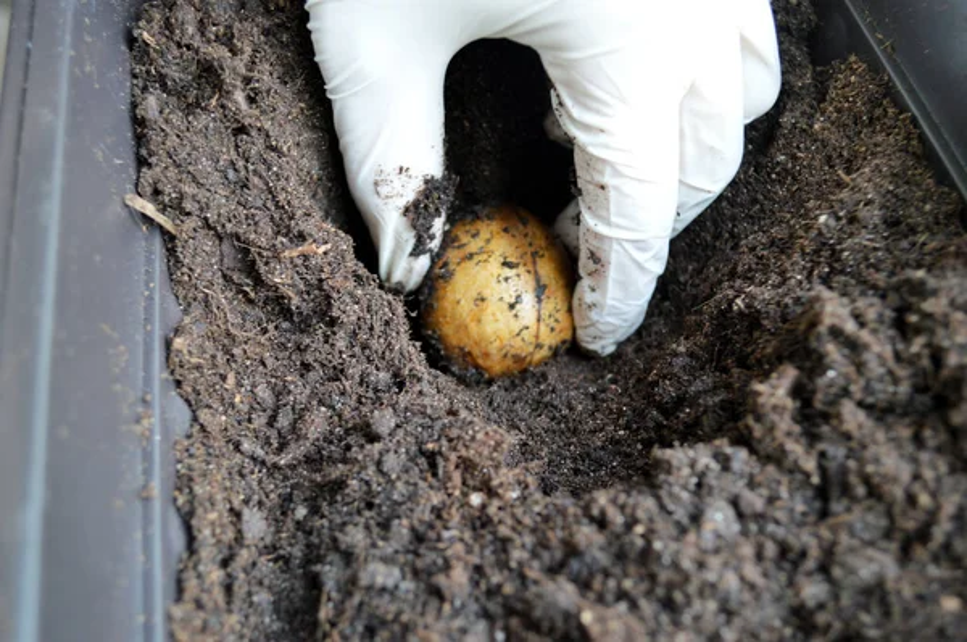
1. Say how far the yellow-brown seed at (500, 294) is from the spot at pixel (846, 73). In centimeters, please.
Close to 8.3cm.
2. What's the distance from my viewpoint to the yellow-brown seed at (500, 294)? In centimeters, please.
Somewhere near 17.0cm.
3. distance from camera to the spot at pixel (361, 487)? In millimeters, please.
The camera is 121mm from the spot at pixel (361, 487).
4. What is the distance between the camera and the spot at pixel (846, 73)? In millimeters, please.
About 156mm.
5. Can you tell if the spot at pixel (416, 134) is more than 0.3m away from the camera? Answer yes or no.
no
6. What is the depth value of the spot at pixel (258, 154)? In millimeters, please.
That's 144mm.
